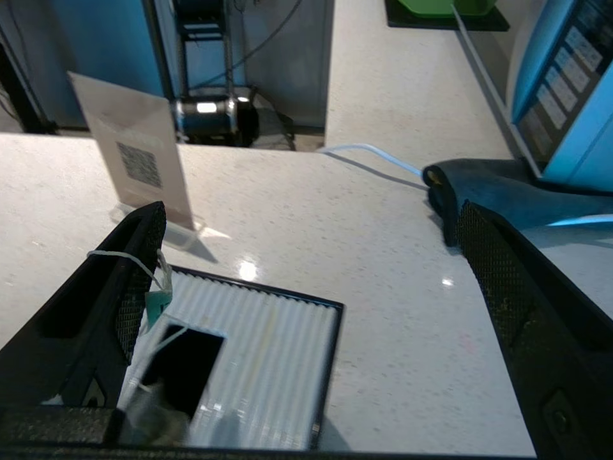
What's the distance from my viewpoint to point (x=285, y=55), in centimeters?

150.4

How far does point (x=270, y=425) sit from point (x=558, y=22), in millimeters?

482

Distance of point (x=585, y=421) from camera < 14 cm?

yep

